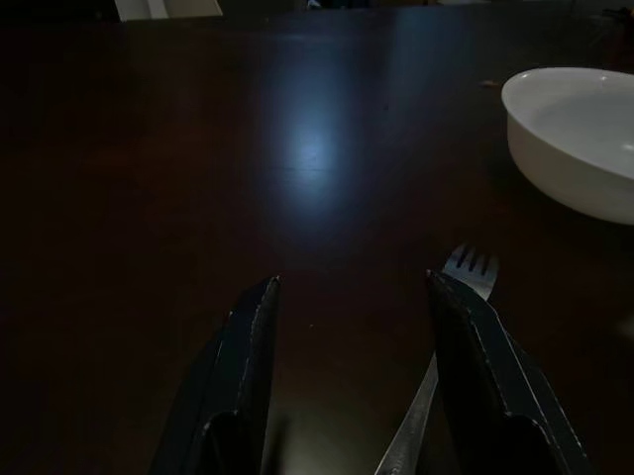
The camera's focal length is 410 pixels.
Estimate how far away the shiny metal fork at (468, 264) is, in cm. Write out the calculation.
Real span ≈ 2.6 cm
Edge pixels: (452, 254), (495, 281)
Apparent span = √((495 - 452)² + (281 - 254)²) = 51 px
Distance = focal length × real span / apparent span = 410 × 2.6 / 51 = 20.9 cm
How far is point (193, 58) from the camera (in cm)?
43.2
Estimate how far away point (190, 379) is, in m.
0.07
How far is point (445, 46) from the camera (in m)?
0.49
